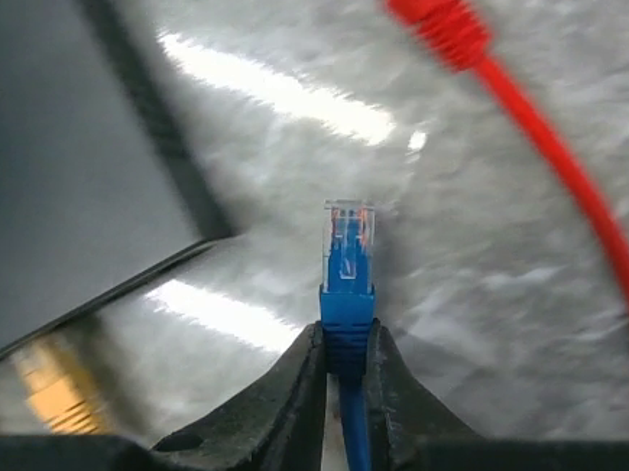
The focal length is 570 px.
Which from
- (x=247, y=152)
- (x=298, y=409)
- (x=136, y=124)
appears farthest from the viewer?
(x=247, y=152)

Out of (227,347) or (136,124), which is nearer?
(136,124)

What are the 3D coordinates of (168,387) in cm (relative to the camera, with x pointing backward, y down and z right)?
(-16.2, 4.3, -4.1)

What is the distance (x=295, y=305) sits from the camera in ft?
0.502

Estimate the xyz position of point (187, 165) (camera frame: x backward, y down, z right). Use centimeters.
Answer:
(-14.9, -1.8, -3.2)

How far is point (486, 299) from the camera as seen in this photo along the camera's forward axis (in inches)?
5.65

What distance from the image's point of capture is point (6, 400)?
0.564 ft

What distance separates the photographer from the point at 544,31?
137mm

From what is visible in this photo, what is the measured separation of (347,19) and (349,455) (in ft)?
0.366

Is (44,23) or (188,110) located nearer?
(44,23)

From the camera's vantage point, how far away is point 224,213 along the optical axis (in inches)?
6.10

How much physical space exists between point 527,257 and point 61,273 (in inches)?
4.45

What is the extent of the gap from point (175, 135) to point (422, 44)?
6.7 cm

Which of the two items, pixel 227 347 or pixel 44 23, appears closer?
pixel 44 23

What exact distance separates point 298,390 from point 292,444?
0.016 meters

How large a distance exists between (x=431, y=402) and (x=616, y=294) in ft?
0.246

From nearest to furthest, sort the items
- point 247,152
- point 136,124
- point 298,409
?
point 298,409, point 136,124, point 247,152

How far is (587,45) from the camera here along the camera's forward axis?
0.135 m

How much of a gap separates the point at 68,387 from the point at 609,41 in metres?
0.160

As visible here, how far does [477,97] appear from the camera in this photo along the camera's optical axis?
141 mm

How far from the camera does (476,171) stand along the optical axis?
0.142m

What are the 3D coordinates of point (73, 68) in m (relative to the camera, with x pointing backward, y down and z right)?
(-0.134, -0.037, -0.053)

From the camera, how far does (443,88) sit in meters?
0.142
